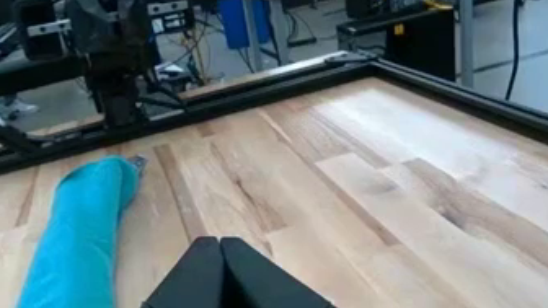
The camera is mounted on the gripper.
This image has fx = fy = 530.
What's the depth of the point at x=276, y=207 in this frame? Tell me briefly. 500 mm or so.
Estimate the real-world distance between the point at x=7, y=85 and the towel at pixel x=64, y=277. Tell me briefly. Looks like 853 mm.
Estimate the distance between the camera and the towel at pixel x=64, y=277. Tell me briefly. Maybe 355 mm.
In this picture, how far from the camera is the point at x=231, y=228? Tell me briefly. 475 mm or so.
